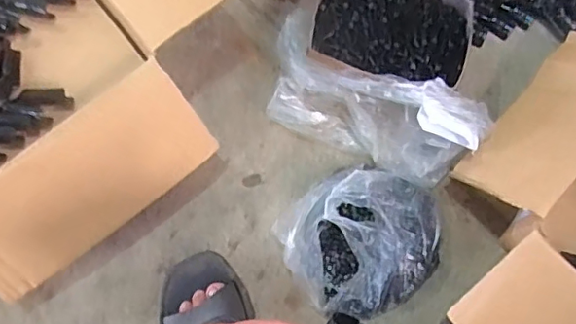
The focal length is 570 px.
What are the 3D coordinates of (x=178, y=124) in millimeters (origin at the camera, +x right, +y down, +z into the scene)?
(-125, -43, 655)

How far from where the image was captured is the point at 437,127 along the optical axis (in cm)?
67.2

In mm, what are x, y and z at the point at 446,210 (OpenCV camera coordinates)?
(207, 64, 745)

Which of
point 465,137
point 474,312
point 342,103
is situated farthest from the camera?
point 342,103

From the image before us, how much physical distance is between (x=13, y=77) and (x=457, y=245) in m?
0.584

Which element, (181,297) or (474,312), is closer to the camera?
(474,312)

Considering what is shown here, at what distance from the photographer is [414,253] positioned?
0.675 m

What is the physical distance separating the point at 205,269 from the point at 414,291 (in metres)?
0.257

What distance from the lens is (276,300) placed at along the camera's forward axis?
0.696 m

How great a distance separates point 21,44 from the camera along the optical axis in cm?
72.4

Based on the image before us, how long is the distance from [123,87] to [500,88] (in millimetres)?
507

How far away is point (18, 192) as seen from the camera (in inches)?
24.09

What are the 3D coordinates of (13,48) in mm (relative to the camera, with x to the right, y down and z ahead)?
(-338, -140, 713)

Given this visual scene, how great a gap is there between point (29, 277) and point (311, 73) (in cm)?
41.4

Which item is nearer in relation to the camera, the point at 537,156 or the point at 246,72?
the point at 537,156

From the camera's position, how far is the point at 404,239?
2.212 ft

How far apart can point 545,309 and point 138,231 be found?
19.20 inches

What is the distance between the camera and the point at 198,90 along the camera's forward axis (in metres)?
0.797

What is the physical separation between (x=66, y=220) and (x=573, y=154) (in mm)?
572

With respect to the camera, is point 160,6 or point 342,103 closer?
point 160,6

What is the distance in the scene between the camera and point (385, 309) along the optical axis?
688 mm

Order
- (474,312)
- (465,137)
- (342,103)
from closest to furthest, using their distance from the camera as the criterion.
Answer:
(474,312) → (465,137) → (342,103)

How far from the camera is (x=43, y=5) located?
2.399 feet
